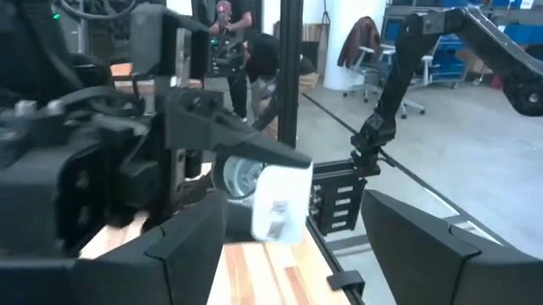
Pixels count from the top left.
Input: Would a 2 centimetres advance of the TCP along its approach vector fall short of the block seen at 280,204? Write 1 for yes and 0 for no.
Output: 1
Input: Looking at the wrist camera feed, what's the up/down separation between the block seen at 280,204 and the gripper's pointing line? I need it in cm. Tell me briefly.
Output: Offset is 2.1 centimetres down.
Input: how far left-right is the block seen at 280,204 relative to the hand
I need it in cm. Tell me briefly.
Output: Roughly 0.6 centimetres to the left for the block seen at 280,204.
